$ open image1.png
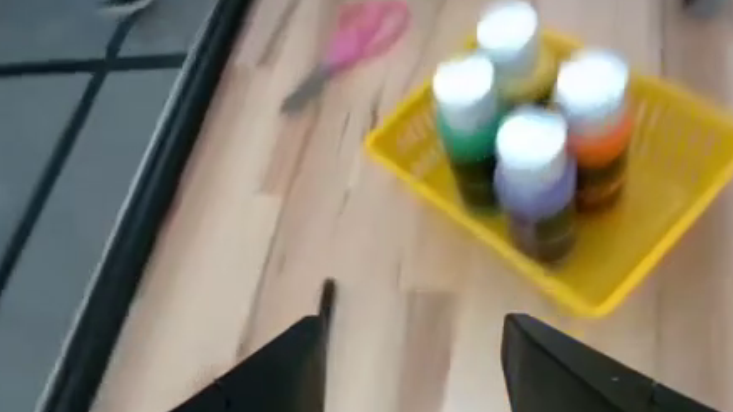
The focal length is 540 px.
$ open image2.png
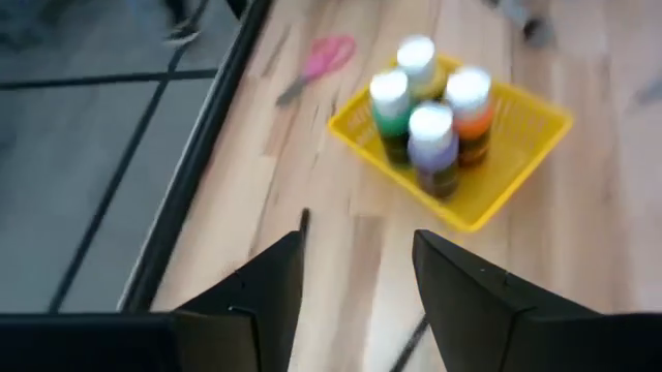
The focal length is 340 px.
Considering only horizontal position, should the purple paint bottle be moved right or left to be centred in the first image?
Left.
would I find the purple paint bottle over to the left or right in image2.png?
Right.
